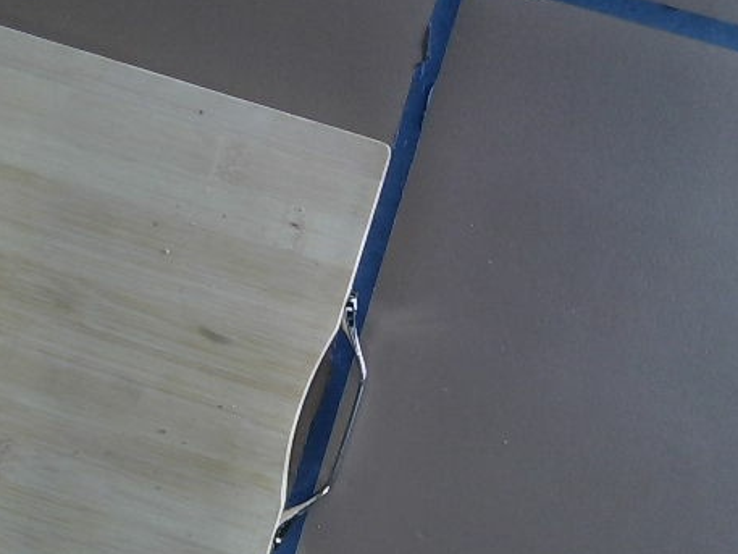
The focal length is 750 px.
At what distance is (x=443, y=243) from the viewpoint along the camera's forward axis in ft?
1.08

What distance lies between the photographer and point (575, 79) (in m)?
0.33

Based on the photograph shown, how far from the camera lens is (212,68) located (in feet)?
1.08

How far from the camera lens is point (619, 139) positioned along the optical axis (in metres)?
0.33

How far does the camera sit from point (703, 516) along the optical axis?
332 millimetres

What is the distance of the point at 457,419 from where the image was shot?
1.089 ft

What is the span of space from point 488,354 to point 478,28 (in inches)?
5.55

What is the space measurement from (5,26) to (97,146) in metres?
0.07

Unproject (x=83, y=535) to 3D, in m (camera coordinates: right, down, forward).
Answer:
(-0.127, 0.115, 0.321)

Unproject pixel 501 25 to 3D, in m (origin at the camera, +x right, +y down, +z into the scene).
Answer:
(0.056, -0.108, 0.329)

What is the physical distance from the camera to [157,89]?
1.053 feet

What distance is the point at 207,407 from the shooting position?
321 mm

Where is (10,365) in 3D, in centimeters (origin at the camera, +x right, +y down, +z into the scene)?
(-15.8, 3.9, 32.1)

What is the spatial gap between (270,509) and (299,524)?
0.061ft

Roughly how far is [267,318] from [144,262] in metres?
0.06

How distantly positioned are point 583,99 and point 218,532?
0.25 meters

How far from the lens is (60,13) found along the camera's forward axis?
329mm

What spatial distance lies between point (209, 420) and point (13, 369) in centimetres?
9.0
